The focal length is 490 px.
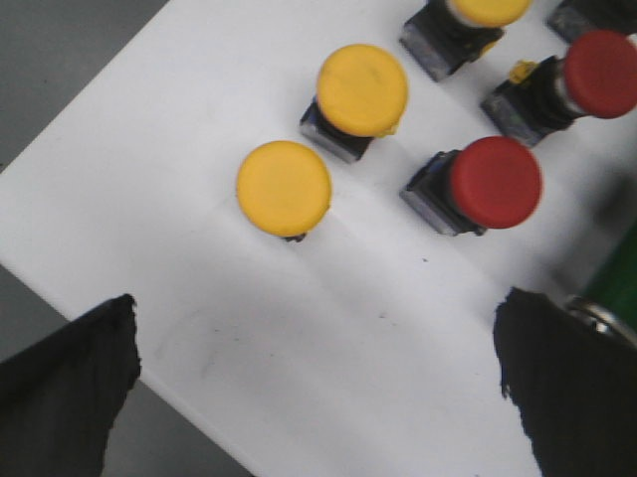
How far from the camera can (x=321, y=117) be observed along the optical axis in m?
0.245

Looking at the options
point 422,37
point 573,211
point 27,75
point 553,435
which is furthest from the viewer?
point 27,75

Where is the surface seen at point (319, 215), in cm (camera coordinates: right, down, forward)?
(0.0, -0.1, 19.1)

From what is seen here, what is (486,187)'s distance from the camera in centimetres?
19.8

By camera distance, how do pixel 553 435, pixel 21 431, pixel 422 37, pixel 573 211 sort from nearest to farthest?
1. pixel 21 431
2. pixel 553 435
3. pixel 422 37
4. pixel 573 211

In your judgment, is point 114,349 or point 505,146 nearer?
point 114,349

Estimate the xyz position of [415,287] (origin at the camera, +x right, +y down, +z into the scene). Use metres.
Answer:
(0.053, 0.039, 0.267)

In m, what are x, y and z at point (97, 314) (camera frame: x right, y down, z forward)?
(-0.040, 0.017, 0.088)

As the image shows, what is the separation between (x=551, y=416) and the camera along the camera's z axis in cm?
8.4

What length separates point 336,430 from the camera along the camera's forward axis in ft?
0.848

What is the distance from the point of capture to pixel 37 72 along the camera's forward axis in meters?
1.013

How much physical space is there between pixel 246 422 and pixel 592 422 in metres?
0.212

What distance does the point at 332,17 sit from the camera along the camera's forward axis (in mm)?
273

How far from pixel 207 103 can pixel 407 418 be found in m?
0.200

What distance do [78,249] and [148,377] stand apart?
74 mm

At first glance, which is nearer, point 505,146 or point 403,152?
point 505,146

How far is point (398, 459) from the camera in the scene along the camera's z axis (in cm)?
26.0

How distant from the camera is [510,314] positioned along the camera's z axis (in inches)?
3.96

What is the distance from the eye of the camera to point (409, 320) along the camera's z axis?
26.6 cm

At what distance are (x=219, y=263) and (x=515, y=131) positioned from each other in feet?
0.572

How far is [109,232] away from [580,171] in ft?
0.858

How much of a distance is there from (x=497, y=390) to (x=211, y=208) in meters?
0.183

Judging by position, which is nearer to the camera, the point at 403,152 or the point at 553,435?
the point at 553,435
